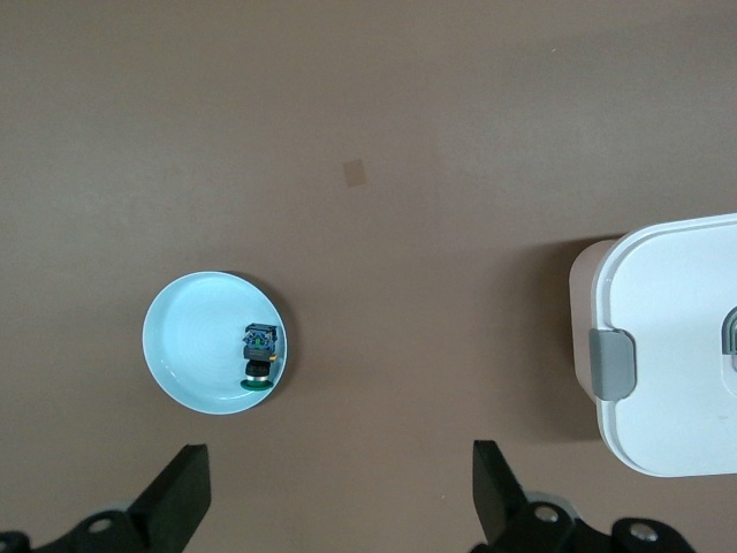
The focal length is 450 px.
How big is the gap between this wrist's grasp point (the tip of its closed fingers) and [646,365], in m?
0.344

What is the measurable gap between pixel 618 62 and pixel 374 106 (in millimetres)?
281

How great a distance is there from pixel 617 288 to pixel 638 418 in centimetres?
12.3

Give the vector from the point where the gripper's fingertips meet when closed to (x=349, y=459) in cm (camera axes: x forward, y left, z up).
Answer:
(42.2, 1.9, -17.2)

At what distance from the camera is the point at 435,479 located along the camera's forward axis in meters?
0.583

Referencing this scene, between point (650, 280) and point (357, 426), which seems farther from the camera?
point (357, 426)

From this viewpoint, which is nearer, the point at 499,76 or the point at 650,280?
the point at 650,280

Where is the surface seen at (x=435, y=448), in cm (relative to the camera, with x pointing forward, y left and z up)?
(57.8, -8.3, -21.7)

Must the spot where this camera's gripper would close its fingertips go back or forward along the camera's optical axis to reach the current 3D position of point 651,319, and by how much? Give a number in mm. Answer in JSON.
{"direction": "forward", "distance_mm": 224}

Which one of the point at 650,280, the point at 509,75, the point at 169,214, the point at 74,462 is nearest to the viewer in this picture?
the point at 650,280

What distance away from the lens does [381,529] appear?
59.8 centimetres

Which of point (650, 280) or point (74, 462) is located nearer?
point (650, 280)

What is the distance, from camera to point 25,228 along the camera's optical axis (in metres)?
0.569

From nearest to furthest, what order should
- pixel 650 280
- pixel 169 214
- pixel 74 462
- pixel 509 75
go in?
pixel 650 280 → pixel 509 75 → pixel 169 214 → pixel 74 462

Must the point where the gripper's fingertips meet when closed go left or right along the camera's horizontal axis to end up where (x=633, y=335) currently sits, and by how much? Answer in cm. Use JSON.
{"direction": "right", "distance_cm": 24.2}

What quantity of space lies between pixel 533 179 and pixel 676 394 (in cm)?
26.9

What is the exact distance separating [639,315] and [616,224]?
17.7 cm

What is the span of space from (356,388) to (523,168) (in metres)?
0.339

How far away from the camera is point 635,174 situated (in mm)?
517

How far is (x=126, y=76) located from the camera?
0.535 metres

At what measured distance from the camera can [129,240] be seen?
0.563 meters

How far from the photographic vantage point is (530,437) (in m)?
0.568

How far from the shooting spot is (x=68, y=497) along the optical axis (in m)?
0.619

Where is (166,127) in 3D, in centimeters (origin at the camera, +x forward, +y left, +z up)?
(54.1, 25.1, 18.8)

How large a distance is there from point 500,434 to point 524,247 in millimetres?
241

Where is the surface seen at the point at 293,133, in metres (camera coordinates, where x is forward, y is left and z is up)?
(0.533, 0.095, 0.178)

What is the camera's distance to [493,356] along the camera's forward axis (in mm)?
556
